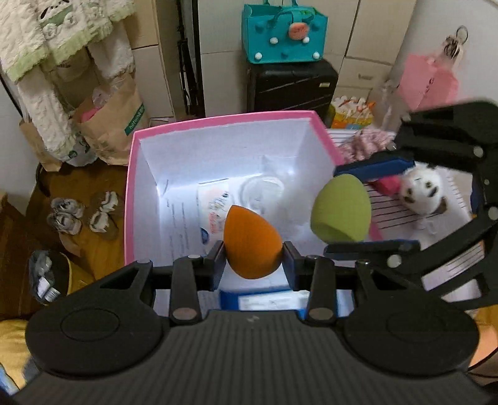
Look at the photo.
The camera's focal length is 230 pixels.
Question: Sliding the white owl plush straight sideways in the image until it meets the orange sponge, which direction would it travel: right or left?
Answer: Left.

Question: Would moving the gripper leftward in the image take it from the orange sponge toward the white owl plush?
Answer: No.

